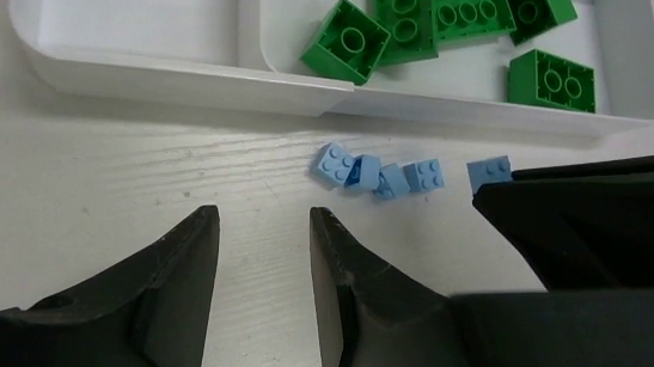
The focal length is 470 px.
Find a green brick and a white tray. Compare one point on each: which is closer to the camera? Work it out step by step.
Green brick: at (544, 80), depth ≈ 26.8 cm
White tray: at (205, 20), depth ≈ 22.9 cm
Compare the depths: 22.9 < 26.8
Closer to the camera: white tray
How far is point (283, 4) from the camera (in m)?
0.243
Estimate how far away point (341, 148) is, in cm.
24.4
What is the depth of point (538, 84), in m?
0.271
